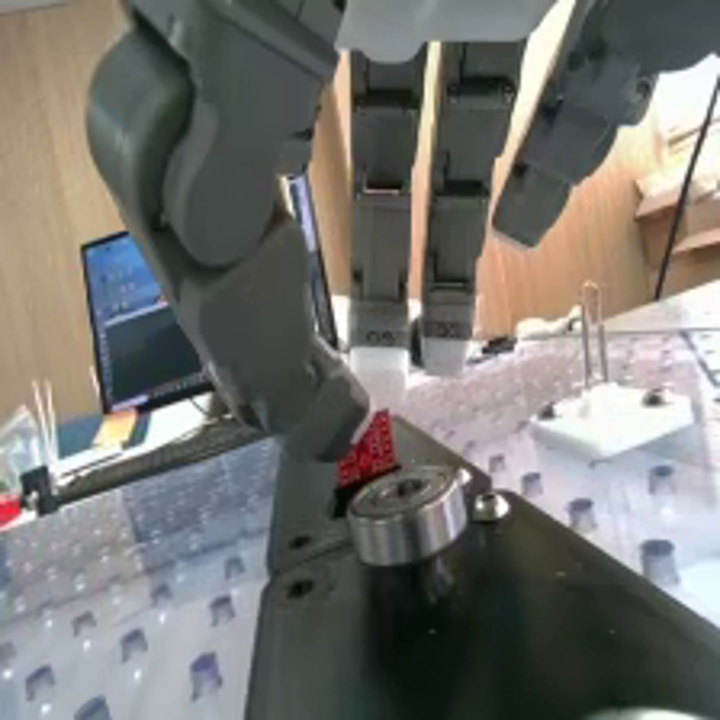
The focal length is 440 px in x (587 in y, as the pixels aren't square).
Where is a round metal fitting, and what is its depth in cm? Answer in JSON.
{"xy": [406, 515], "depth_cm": 8.0}
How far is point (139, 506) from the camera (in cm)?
27.7
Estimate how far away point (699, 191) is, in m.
2.583
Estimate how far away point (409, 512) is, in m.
0.081
